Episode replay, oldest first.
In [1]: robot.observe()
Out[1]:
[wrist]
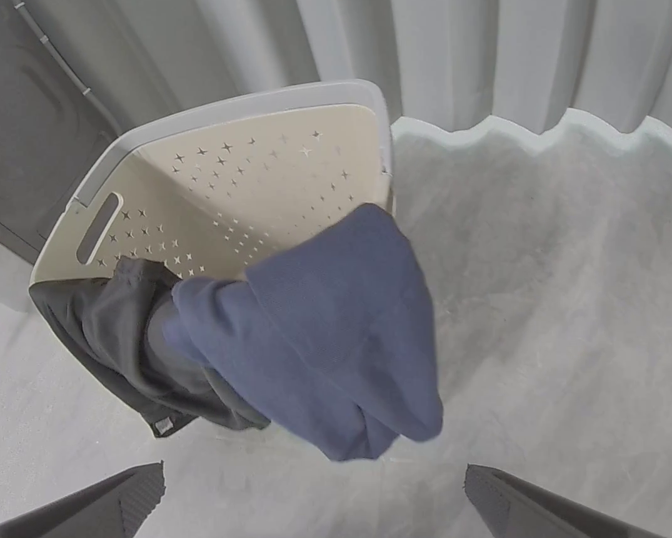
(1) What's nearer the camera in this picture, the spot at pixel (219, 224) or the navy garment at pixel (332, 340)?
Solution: The navy garment at pixel (332, 340)
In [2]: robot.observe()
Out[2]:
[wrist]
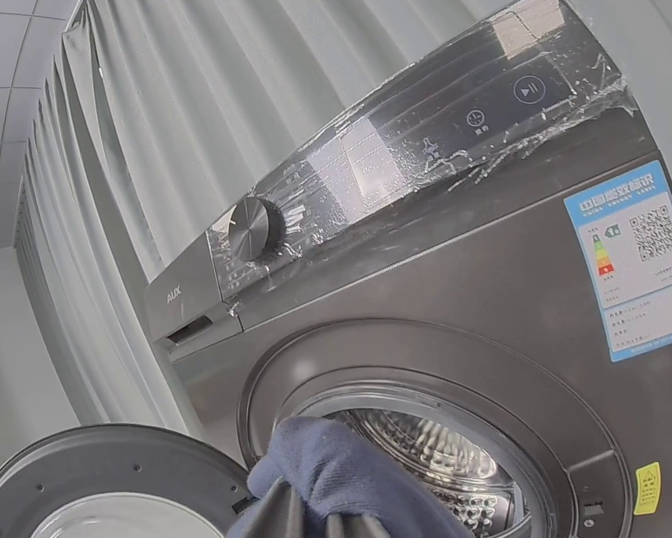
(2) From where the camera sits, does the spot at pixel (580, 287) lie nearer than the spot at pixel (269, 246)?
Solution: Yep
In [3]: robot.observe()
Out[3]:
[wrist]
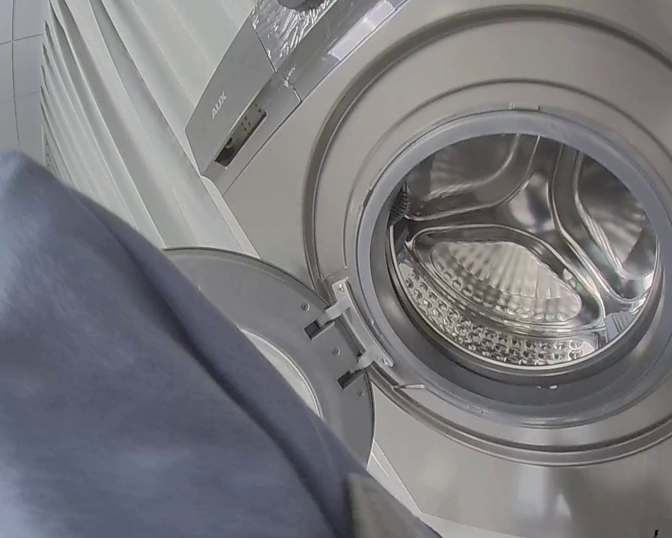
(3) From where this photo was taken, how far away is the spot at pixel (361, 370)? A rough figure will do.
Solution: Around 40 centimeters
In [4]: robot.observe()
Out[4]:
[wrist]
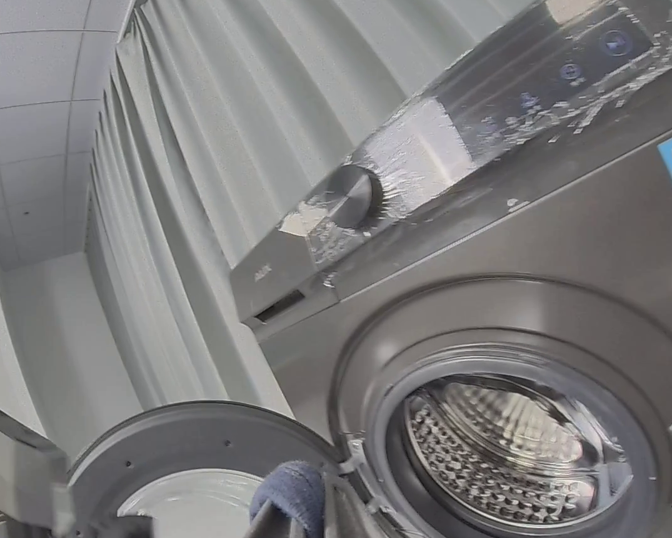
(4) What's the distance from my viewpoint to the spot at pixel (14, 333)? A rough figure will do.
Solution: Around 267 centimeters
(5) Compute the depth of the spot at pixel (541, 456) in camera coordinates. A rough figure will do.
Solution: Around 49 centimeters
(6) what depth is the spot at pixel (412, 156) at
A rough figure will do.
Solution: Around 26 centimeters
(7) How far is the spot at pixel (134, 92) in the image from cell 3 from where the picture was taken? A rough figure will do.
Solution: Around 119 centimeters
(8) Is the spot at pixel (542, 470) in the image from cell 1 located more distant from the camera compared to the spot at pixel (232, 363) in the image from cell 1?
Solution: Yep
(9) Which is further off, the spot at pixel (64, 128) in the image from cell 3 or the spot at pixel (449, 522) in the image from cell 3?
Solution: The spot at pixel (64, 128) in the image from cell 3
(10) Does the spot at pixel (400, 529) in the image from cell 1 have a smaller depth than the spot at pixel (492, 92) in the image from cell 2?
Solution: Nope
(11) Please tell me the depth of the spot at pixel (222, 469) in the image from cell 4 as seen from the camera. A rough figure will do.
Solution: Around 34 centimeters
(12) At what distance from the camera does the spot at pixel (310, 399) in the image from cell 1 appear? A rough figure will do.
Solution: Around 19 centimeters
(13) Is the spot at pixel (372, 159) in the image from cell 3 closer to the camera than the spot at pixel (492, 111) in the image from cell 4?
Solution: Nope
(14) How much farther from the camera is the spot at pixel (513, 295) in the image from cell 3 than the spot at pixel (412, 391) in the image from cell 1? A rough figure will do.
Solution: 35 centimeters
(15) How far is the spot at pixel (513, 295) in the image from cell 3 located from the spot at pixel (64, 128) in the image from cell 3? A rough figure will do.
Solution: Around 284 centimeters
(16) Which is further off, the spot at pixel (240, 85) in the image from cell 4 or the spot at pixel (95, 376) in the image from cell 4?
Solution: The spot at pixel (95, 376) in the image from cell 4
